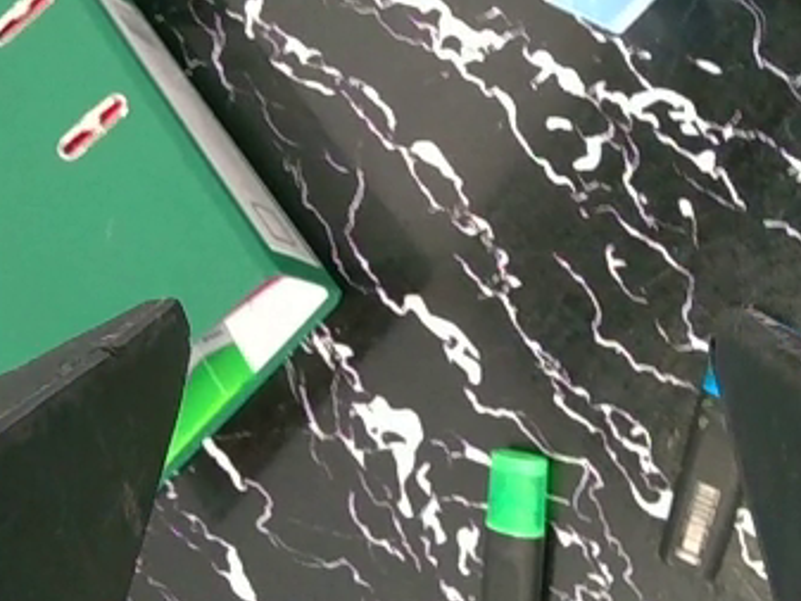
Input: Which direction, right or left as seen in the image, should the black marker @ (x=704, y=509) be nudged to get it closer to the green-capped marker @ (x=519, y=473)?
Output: left
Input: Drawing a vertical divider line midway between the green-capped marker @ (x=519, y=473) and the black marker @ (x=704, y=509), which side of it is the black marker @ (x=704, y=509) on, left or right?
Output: right
